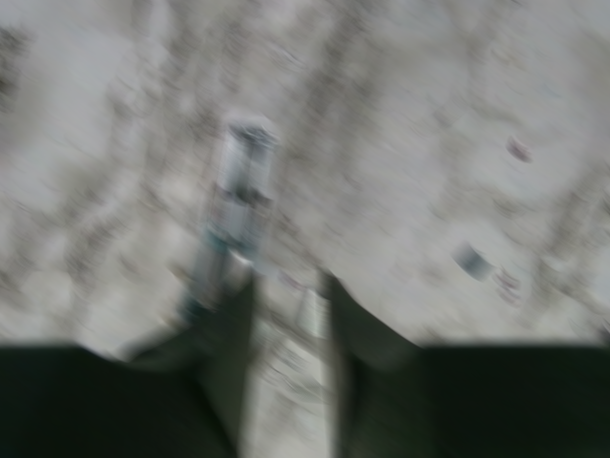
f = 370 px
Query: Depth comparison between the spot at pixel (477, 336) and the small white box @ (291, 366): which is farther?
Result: The spot at pixel (477, 336)
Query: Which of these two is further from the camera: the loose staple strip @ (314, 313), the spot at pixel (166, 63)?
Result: The loose staple strip @ (314, 313)
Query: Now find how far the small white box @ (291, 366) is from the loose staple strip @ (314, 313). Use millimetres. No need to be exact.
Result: 31 mm
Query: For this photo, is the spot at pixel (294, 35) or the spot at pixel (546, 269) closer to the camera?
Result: The spot at pixel (294, 35)
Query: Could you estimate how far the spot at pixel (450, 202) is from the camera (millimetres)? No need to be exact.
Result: 216 mm
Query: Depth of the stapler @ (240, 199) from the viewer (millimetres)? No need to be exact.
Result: 187 mm
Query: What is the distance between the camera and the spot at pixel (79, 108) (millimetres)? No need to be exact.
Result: 173 mm
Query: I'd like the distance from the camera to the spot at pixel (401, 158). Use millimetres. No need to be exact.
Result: 206 mm
